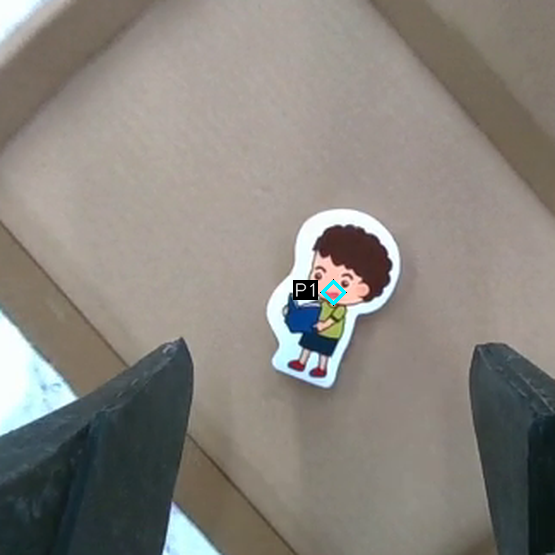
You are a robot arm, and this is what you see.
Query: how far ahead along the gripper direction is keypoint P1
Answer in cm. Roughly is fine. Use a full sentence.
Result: Along where the gripper points, the separation between its tips and keypoint P1 is 4 cm.
